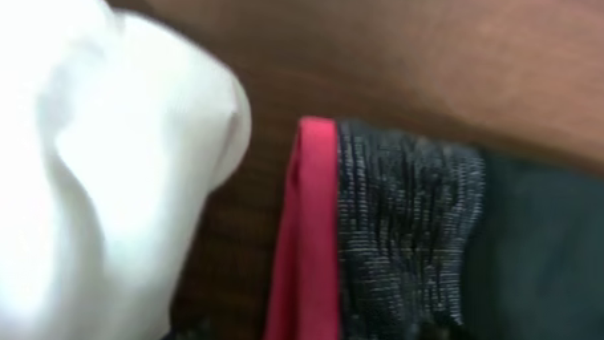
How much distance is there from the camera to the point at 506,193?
0.136 meters

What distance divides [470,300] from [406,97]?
0.066 m

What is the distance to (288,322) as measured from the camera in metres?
0.114

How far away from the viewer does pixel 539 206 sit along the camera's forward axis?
138 millimetres

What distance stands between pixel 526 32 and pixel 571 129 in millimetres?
38

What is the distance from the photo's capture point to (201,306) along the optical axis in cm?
11.7

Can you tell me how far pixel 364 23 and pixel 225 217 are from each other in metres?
0.076

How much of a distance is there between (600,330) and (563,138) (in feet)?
0.211

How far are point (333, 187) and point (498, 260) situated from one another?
0.192ft

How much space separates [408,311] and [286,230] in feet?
0.138

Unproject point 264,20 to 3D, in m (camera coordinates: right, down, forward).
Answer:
(-0.011, -0.046, 0.135)

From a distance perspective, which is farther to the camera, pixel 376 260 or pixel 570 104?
pixel 570 104

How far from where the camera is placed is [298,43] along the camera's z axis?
5.34 inches

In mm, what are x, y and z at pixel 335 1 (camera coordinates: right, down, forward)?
(11, -54, 140)

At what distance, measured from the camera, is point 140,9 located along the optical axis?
130 millimetres

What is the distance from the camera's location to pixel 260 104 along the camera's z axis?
0.130m

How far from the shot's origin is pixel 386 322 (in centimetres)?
11.8

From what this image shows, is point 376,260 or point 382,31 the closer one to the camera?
point 376,260

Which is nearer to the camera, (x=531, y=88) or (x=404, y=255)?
(x=404, y=255)

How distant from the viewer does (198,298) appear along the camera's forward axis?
117 millimetres

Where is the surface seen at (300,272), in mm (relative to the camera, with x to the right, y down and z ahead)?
(0, 28, 115)
